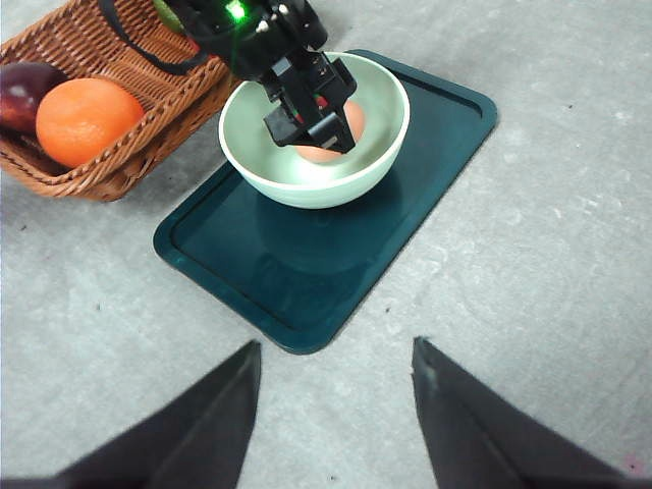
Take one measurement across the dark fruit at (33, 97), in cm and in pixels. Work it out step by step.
Real span ≈ 5.7 cm
Endpoints: (33, 62), (33, 132)
Span in pixels = 132 − 62 = 70 px
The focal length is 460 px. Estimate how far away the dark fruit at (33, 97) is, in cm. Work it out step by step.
Distance from the camera = focal length × real span ÷ span in pixels = 460 × 5.7 ÷ 70 = 37.5 cm
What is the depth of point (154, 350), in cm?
31.0
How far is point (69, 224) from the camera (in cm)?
37.2
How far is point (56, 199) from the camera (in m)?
0.387
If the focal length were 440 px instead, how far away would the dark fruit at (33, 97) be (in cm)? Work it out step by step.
Distance from the camera = focal length × real span ÷ span in pixels = 440 × 5.7 ÷ 70 = 35.8 cm
